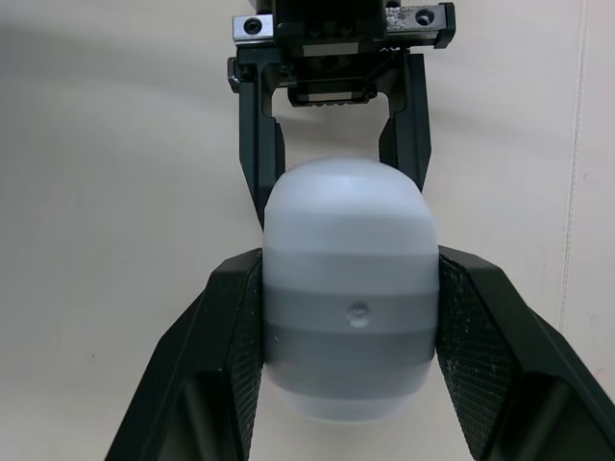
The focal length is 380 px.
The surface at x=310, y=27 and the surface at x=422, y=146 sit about 5.7 cm from each other.
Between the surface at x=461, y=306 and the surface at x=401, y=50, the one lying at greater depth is the surface at x=401, y=50.
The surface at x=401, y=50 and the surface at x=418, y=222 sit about 8.9 cm from each other.
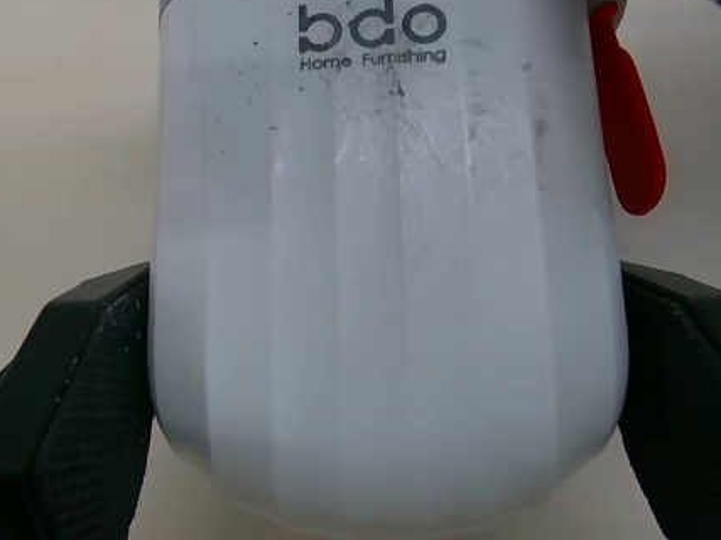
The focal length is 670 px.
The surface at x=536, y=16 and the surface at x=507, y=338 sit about 4.2 cm from each other.
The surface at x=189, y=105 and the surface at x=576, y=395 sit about 6.0 cm from each other.
